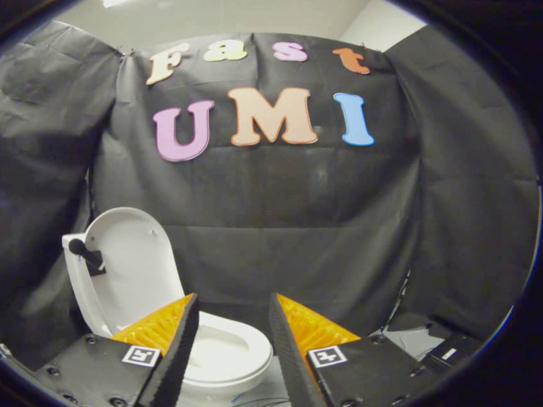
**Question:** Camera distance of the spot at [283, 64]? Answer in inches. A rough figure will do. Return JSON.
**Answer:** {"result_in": 31}

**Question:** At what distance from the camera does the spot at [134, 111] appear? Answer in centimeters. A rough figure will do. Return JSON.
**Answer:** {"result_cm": 80}

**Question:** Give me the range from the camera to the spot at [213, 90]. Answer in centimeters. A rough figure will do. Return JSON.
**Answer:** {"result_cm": 79}

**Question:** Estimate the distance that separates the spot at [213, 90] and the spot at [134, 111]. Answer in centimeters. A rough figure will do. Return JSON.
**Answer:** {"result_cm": 43}

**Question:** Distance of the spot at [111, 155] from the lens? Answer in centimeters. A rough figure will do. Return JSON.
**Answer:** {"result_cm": 77}

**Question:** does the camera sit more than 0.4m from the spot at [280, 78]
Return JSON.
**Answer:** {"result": true}

